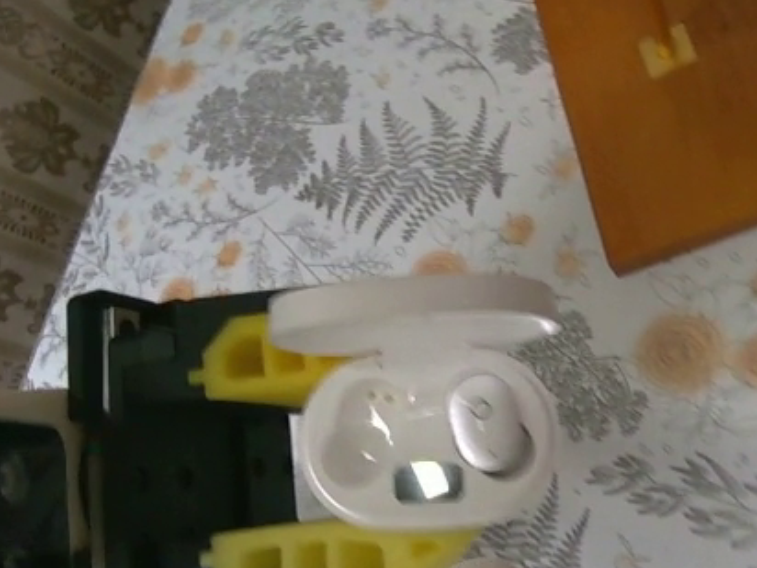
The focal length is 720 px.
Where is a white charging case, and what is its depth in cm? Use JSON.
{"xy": [416, 335], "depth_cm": 15.0}
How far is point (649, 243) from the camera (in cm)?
35.1
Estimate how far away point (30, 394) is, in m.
0.176
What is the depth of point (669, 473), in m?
0.338
